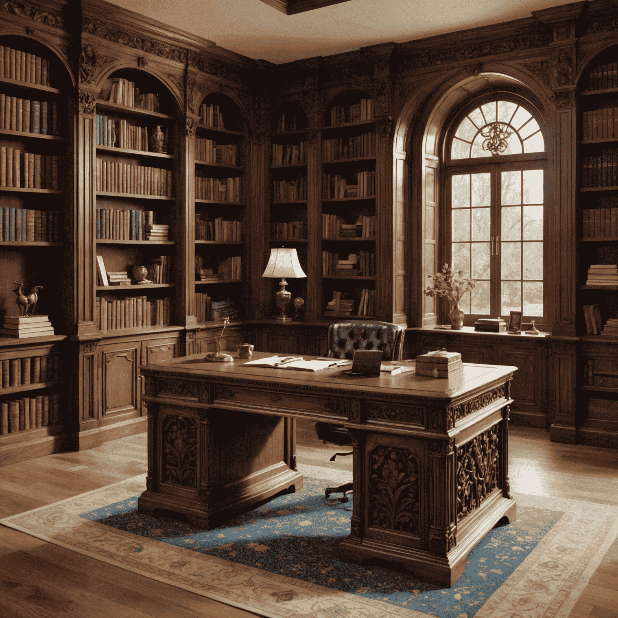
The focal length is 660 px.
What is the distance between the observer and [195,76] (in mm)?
6107

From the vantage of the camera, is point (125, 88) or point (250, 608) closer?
point (250, 608)

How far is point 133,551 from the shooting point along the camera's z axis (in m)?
3.21

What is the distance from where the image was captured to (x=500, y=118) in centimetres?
632

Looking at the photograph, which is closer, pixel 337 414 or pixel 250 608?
pixel 250 608

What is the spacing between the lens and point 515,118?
20.5 ft

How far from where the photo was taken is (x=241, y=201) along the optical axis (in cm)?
683

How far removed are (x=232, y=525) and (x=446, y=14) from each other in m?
4.30

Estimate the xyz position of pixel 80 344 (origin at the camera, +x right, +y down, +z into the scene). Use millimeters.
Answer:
(-1789, 280, 5165)

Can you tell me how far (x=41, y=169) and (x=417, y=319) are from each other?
3.54 metres

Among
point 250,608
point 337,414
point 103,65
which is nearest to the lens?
point 250,608

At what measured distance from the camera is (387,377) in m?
3.33

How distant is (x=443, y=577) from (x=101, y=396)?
11.2ft

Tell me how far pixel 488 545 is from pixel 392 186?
3.66 m

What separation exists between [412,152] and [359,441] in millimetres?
4002

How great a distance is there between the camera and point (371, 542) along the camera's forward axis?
3.06 meters

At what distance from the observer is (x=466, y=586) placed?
112 inches

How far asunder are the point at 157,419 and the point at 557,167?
3.82m

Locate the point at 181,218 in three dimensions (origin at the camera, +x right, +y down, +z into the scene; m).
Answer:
(-1.17, -0.83, 6.07)

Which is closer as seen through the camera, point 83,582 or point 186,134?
point 83,582

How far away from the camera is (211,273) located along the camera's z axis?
6593 mm

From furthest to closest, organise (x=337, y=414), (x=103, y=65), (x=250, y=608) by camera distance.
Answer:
(x=103, y=65), (x=337, y=414), (x=250, y=608)

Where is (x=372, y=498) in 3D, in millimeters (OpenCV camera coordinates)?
(297, 888, 3091)
